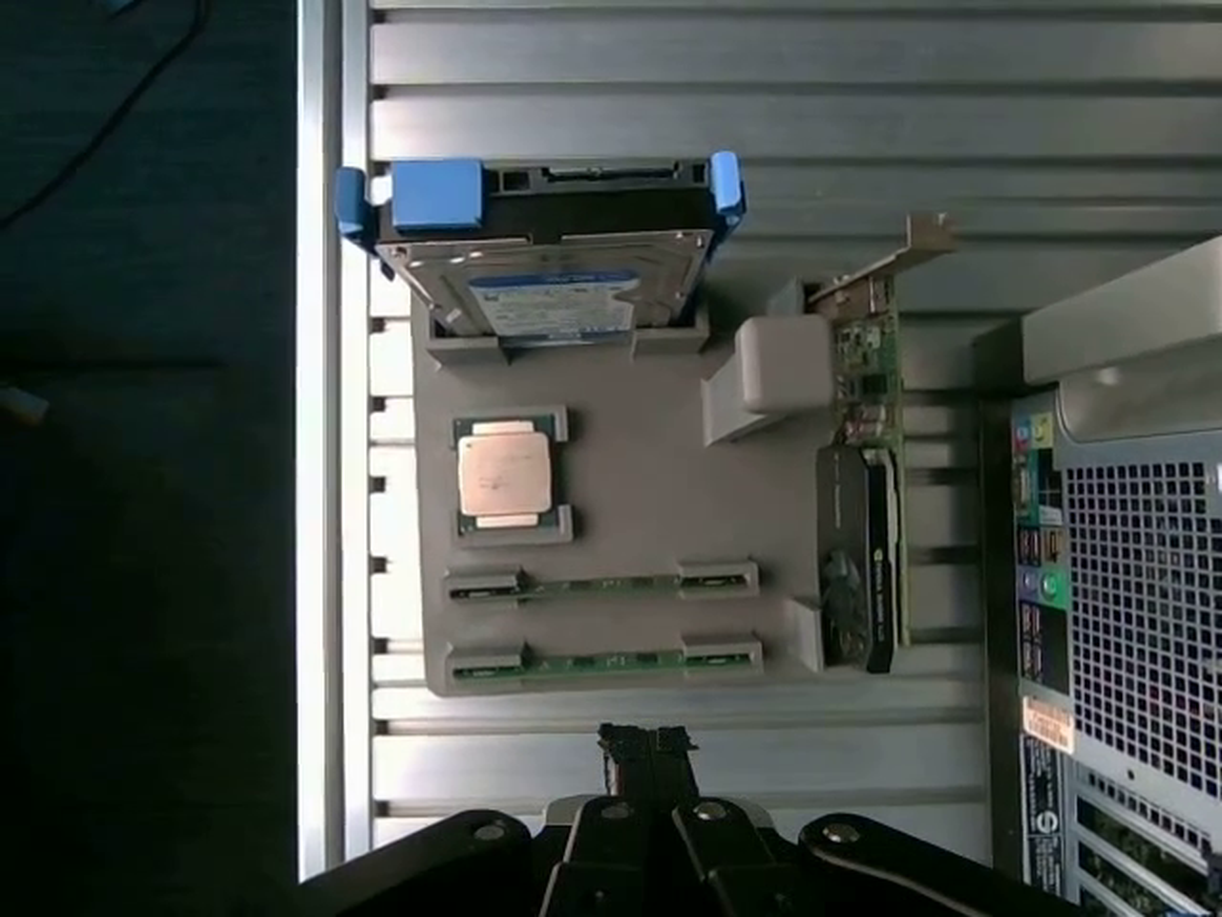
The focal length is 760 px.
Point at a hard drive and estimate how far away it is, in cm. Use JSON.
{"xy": [556, 289], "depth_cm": 26.8}
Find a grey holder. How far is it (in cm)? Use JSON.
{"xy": [629, 478], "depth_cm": 36.5}
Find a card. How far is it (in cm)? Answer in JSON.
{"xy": [863, 554], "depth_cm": 29.6}
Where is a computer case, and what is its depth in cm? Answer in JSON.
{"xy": [1129, 575], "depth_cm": 28.3}
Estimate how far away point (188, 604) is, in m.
1.208
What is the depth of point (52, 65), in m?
1.273
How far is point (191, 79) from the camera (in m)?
1.262
